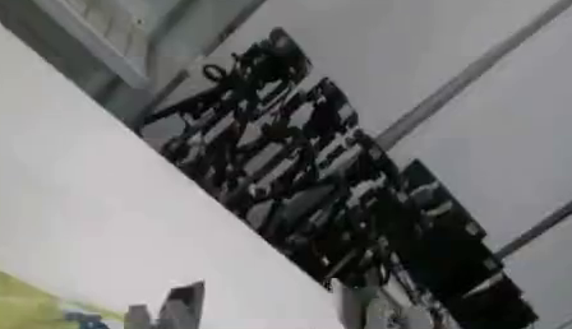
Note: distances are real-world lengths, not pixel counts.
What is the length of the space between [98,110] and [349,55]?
140.3 cm

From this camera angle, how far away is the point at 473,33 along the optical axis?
188.8 cm

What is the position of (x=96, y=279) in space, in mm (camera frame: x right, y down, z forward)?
(-144, 87, 303)

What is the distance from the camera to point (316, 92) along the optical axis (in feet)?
4.210

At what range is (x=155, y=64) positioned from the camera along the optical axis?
3.517ft

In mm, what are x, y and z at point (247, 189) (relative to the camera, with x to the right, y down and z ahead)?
(-131, 83, 1381)

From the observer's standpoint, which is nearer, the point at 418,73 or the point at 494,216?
the point at 418,73

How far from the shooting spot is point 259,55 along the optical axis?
4.123ft

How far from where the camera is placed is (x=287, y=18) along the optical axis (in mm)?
1601

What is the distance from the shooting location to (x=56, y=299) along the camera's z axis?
0.833ft

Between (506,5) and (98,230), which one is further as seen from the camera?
(506,5)

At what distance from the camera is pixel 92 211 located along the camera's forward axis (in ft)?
1.174

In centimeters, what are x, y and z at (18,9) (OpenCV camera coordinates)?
(-72.2, -42.0, 109.7)

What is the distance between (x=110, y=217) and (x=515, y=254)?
2.738 meters

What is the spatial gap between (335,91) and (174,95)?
528 mm

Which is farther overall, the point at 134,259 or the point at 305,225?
the point at 305,225

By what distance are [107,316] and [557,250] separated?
299.0cm

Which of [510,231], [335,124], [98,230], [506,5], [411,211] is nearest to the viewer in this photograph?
[98,230]

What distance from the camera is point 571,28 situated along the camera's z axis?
199.4 centimetres

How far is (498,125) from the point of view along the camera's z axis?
7.112ft

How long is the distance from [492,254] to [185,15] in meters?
1.597

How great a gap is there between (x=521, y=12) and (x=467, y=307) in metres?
1.334

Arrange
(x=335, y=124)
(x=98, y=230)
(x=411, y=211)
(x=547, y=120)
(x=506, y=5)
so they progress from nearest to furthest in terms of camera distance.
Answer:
(x=98, y=230)
(x=335, y=124)
(x=411, y=211)
(x=506, y=5)
(x=547, y=120)
